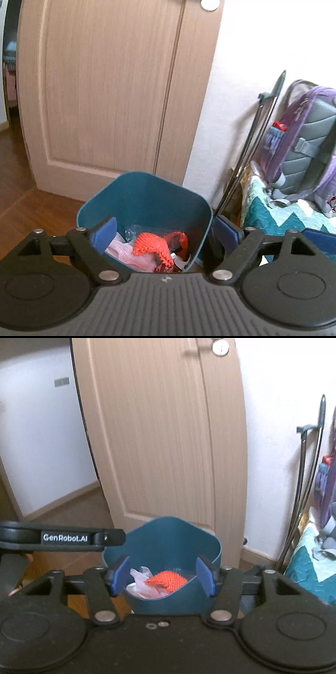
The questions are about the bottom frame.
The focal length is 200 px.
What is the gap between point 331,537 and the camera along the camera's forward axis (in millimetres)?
385

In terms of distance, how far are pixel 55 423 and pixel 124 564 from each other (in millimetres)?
2155

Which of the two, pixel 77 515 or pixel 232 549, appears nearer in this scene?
pixel 232 549

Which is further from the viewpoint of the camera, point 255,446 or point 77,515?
point 77,515

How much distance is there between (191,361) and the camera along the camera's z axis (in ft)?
1.753

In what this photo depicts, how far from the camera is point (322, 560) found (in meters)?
0.375

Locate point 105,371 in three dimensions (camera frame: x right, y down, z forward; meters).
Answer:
(-0.280, -0.616, 0.706)

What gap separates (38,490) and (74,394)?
3.651 feet

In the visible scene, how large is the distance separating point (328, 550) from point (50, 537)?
1.844ft

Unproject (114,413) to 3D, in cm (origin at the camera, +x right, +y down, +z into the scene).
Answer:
(-23.8, -42.1, 79.9)

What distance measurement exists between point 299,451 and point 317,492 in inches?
6.53

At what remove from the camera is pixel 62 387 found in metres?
1.608

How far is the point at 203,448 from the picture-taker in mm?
678

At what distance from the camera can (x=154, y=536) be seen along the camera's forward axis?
538mm

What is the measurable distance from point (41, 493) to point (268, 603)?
87.28 inches

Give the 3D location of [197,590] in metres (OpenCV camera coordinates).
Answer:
(0.057, 0.161, 0.352)

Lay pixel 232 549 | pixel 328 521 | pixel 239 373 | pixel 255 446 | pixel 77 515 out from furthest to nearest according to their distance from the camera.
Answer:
pixel 77 515
pixel 232 549
pixel 255 446
pixel 239 373
pixel 328 521

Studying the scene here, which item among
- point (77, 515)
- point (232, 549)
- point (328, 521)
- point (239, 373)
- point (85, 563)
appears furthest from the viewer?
point (77, 515)

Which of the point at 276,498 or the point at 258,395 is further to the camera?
the point at 276,498

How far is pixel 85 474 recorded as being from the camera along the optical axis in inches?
83.37

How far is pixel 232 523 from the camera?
2.489 feet

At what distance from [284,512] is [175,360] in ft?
2.304

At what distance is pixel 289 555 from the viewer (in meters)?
0.650
